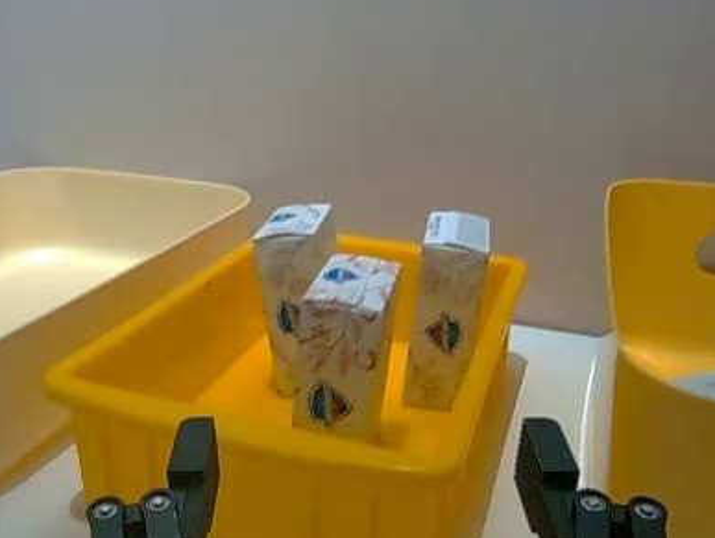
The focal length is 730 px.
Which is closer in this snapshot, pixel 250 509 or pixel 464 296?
pixel 250 509

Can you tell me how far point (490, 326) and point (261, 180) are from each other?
27.7 centimetres

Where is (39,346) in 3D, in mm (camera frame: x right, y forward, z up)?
(-152, 340, -37)

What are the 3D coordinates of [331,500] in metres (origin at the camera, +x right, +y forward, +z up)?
(-0.010, 0.270, -0.087)

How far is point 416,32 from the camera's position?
0.501m

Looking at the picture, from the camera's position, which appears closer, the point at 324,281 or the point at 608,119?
the point at 324,281

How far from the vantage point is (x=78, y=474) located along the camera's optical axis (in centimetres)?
35.0

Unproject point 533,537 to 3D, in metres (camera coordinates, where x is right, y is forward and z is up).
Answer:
(0.079, 0.328, -0.122)

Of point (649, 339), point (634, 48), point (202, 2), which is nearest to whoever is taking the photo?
point (634, 48)

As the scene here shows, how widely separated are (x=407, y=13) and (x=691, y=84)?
0.612 ft

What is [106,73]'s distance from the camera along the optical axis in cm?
59.4

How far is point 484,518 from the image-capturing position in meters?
0.339

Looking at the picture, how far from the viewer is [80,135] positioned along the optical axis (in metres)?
0.623

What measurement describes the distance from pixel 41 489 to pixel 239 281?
170 millimetres

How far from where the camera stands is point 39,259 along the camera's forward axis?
2.064 ft

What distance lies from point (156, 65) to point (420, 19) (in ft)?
0.711

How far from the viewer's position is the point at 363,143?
540mm

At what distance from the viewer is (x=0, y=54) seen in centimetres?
62.2

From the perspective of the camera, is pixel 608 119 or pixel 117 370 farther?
pixel 608 119

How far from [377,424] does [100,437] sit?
0.126 meters

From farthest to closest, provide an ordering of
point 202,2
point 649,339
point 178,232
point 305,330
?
1. point 178,232
2. point 202,2
3. point 649,339
4. point 305,330

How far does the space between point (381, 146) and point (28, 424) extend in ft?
1.015

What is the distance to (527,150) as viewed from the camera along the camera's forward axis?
1.654 ft
